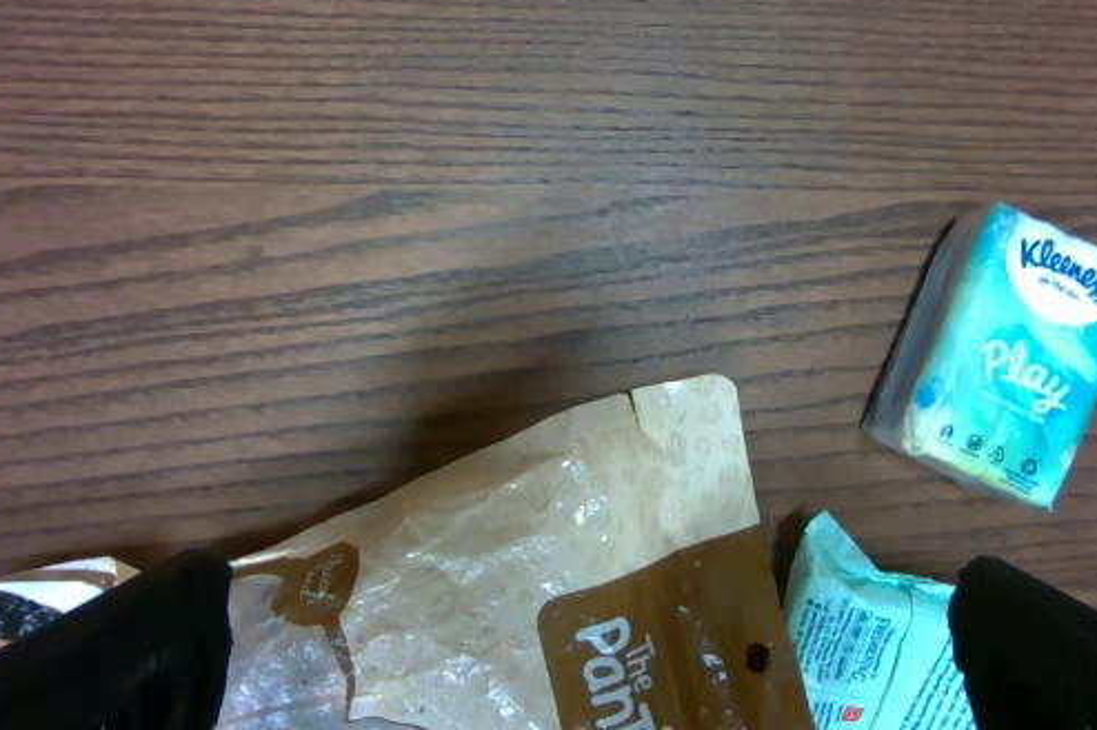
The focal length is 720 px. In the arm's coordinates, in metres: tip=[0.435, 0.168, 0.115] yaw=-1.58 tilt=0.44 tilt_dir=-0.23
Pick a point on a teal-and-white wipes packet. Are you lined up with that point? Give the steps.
Teal-and-white wipes packet: pixel (1027, 300)
Where the gripper would land: (575, 466)
Gap right in the image ≈ 0.124 m
Gap up in the image ≈ 0.043 m
Image right, in the arm's axes = (cos(yaw), sin(yaw)) = (cos(-1.58), sin(-1.58)) = (-0.009, -1.000)
Image up, in the arm's axes = (-sin(yaw), cos(yaw)) = (1.000, -0.009)
Move = gap right * image right + gap up * image up = 0.124 * (-0.009, -1.000) + 0.043 * (1.000, -0.009) = (0.042, -0.124) m
Target = tip + move = (0.435, 0.168) + (0.042, -0.124) = (0.477, 0.044) m
Length of the move = sqrt(0.042^2 + (-0.124)^2) = 0.131 m
Lined up (within 0.02 m)? 0.131 >= 0.02, so no
